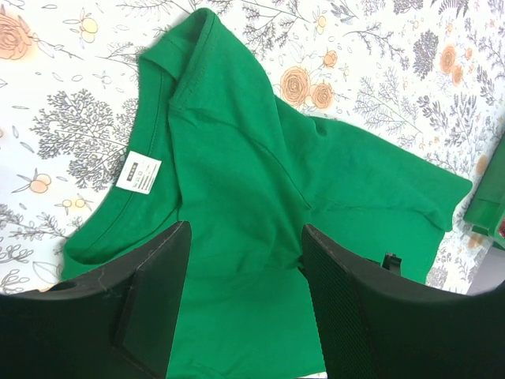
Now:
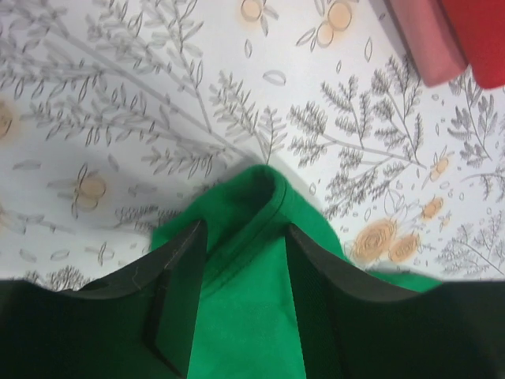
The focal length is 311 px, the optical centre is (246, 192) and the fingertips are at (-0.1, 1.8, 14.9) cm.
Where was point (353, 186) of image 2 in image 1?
[261, 35]
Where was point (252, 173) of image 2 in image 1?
[193, 16]
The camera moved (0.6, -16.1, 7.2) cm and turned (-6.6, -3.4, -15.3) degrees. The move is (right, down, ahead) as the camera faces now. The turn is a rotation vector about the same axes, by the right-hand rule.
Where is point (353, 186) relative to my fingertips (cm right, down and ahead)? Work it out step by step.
In image 1: (261, 35)
Lens distortion: small
Without the rotation = (261, 35) rotated by (6.6, 3.4, 15.3) degrees = (330, -1)
Disparity in y = -1 - 186 = -187 px
Pixels from centre = -1 - 192 = -193 px
Depth = (focal length × move down - pixels from centre × move ahead) / disparity = (311 × (-16.1) - (-193) × 7.2) / (-187) = (-5007.1 - (-1389.6)) / (-187) = -3617.5 / (-187) = 19.3 cm
Right of the camera = (x - centre x) × depth / focal length = (353 - 246) × 19.3 / 311 = 6.6 cm
Down from the camera = (y - centre y) × depth / focal length = (186 - 192) × 19.3 / 311 = -0.4 cm
From the fingertips = (right, down, depth) - fingertips = (6.6, -0.4, 19.3) - (-0.1, 1.8, 14.9) = (6.7, -2.2, 4.4) cm
Is that point where the fingertips would close? no
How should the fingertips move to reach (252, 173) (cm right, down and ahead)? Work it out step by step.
In image 1: (193, 16)
Lens distortion: small
Without the rotation = (193, 16) rotated by (6.6, 3.4, 15.3) degrees = (265, -40)
Disparity in y = -40 - 173 = -213 px
Pixels from centre = -40 - 192 = -232 px
Depth = (focal length × move down - pixels from centre × move ahead) / disparity = (311 × (-16.1) - (-232) × 7.2) / (-213) = (-5007.1 - (-1670.4)) / (-213) = -3336.7 / (-213) = 15.7 cm
Right of the camera = (x - centre x) × depth / focal length = (252 - 246) × 15.7 / 311 = 0.3 cm
Down from the camera = (y - centre y) × depth / focal length = (173 - 192) × 15.7 / 311 = -1.0 cm
From the fingertips = (right, down, depth) - fingertips = (0.3, -1.0, 15.7) - (-0.1, 1.8, 14.9) = (0.4, -2.8, 0.8) cm
Is that point where the fingertips would close? no
